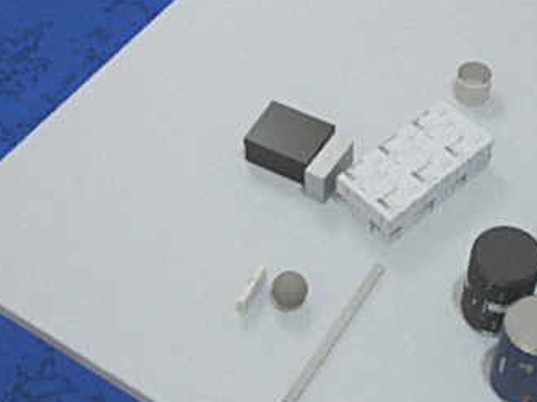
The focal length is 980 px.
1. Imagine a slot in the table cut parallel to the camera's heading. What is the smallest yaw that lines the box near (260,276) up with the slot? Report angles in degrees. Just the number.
32
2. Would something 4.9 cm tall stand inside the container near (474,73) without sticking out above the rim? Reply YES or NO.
NO.
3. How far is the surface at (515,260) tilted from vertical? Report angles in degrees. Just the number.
90
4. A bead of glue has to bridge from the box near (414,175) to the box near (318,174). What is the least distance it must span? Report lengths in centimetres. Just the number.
1.1
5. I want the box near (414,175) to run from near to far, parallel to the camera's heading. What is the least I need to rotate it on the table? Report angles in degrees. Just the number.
53
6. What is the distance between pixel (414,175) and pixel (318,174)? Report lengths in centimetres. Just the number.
10.9
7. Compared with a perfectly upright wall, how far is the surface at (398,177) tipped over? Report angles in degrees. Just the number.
90
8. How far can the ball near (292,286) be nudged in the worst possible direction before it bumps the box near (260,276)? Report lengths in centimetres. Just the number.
1.5
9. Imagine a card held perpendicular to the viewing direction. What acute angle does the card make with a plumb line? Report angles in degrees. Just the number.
53
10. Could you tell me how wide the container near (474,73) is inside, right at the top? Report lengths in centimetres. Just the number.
4.4
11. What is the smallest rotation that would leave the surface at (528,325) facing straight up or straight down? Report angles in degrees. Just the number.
0
